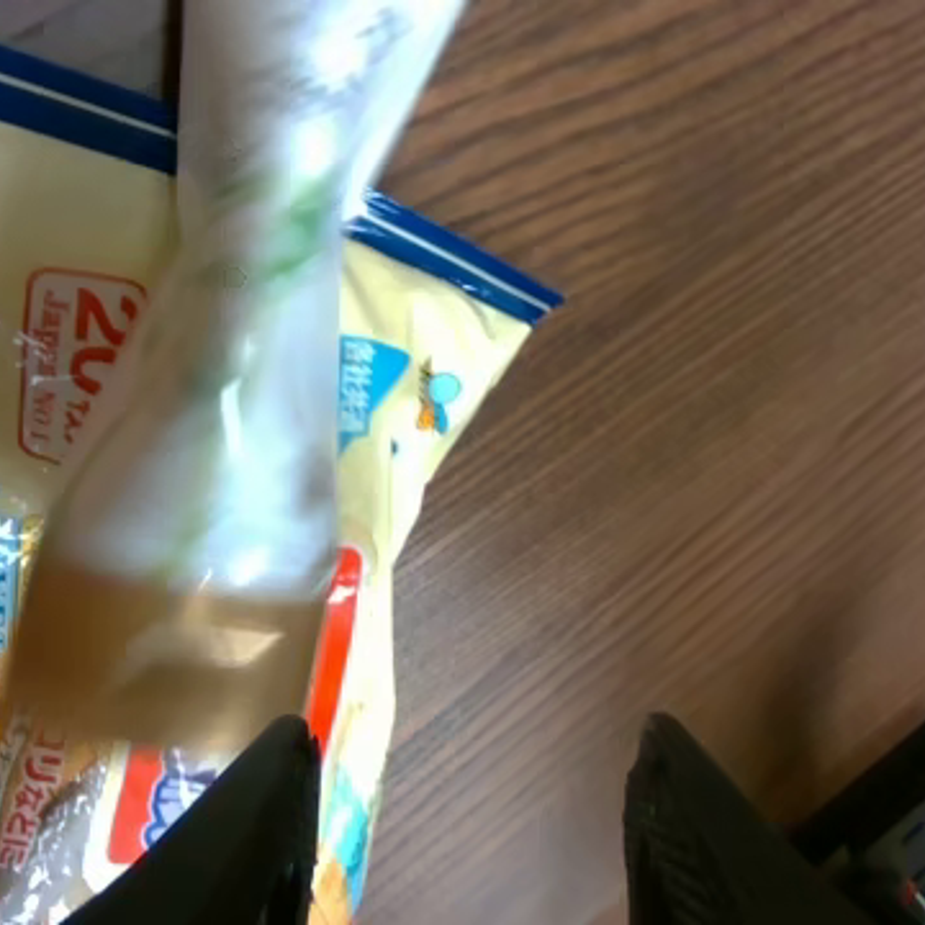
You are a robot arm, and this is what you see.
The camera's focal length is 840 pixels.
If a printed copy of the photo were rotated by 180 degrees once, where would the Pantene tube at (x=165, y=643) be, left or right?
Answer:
right
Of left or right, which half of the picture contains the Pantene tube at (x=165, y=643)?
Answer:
left
